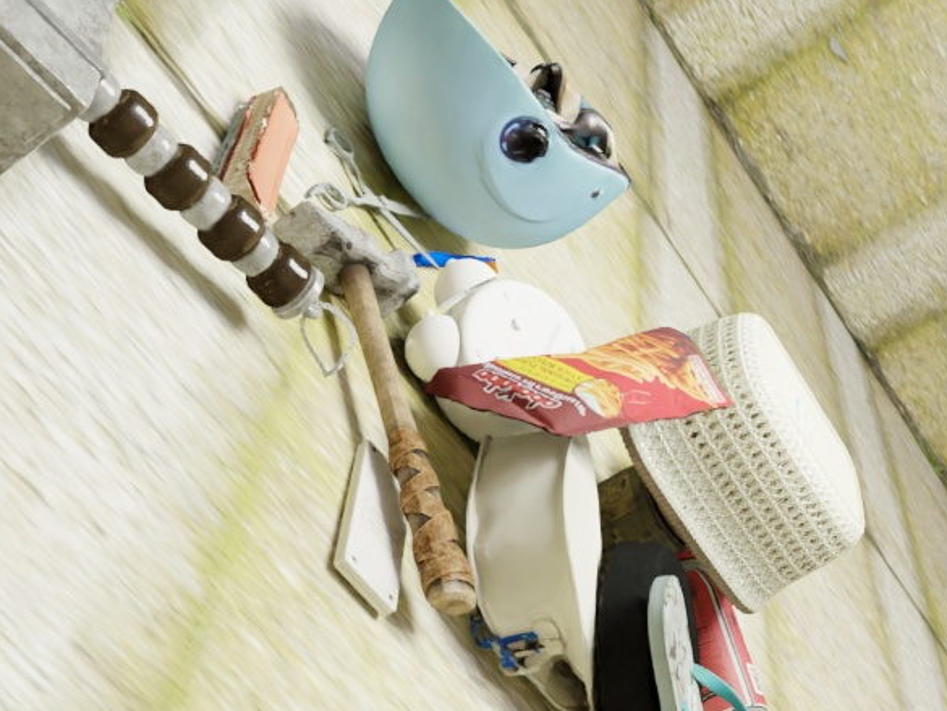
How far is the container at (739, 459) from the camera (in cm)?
126.3
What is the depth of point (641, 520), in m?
1.265
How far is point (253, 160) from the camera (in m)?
1.000
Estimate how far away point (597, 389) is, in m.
1.051
